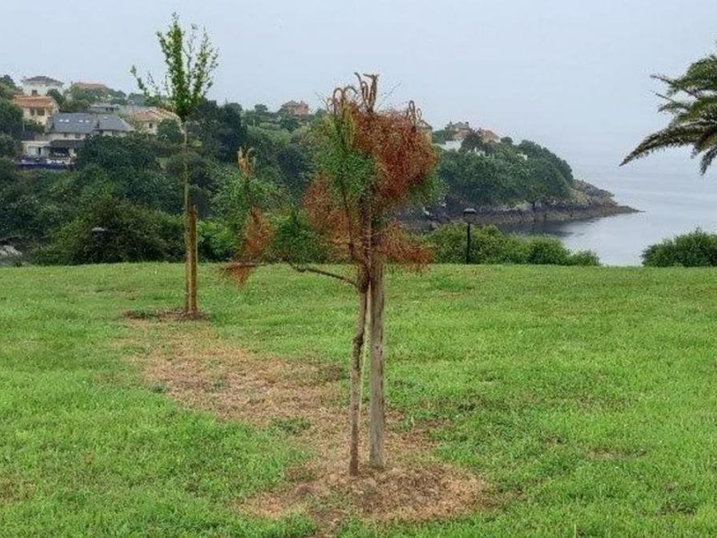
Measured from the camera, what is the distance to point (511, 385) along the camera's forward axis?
7.00 meters

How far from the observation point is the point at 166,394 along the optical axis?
684cm

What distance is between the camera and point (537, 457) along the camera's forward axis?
531cm

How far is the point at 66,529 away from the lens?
14.0 ft

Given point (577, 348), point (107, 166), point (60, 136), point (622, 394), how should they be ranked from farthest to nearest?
point (60, 136) → point (107, 166) → point (577, 348) → point (622, 394)

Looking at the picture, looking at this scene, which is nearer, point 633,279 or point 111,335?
point 111,335

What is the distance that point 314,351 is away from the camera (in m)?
8.46

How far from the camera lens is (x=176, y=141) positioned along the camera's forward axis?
2552 inches

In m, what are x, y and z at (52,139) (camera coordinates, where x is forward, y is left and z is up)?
(76.59, 26.65, 11.23)

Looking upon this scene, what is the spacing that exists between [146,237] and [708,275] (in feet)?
48.8

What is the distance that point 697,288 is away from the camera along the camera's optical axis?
12.5 meters

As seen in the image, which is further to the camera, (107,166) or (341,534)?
(107,166)

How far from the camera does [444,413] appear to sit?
249 inches

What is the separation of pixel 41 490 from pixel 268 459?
1.28m

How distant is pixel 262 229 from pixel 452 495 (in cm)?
185

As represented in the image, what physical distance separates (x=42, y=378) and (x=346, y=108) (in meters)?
4.04

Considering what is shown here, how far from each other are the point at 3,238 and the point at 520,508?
140 feet

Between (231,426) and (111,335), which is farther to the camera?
(111,335)

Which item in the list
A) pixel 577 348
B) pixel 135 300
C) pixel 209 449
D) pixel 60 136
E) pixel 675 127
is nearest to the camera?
pixel 209 449

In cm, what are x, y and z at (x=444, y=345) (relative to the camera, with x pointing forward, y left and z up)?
(859, -84, -75)

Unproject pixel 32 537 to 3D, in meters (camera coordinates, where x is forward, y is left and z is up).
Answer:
(4.20, 1.56, -1.28)

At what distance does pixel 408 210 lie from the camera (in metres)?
5.13

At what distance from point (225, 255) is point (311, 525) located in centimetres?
1850
